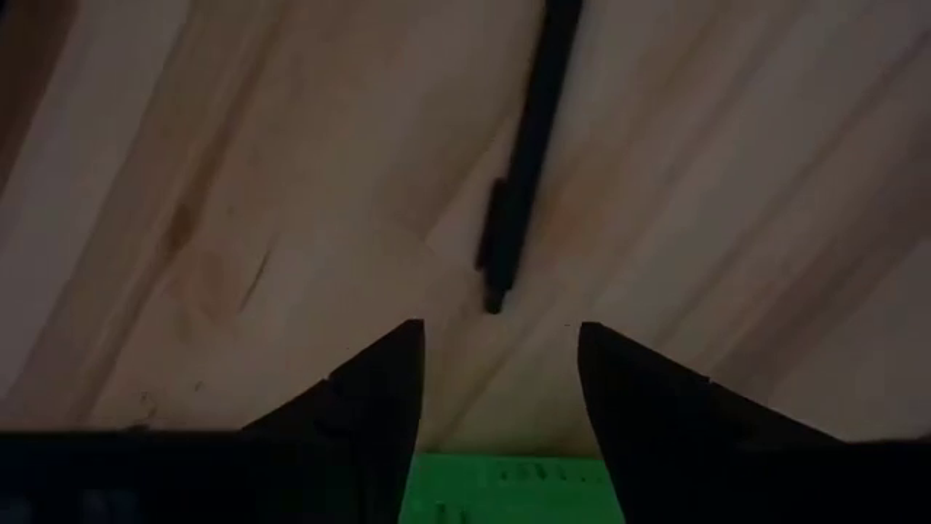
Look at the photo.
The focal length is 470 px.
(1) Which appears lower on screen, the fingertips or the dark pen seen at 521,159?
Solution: The fingertips
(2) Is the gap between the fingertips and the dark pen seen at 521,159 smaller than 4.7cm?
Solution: Nope
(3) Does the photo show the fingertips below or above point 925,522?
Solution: Above
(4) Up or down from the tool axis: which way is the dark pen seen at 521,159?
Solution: Up
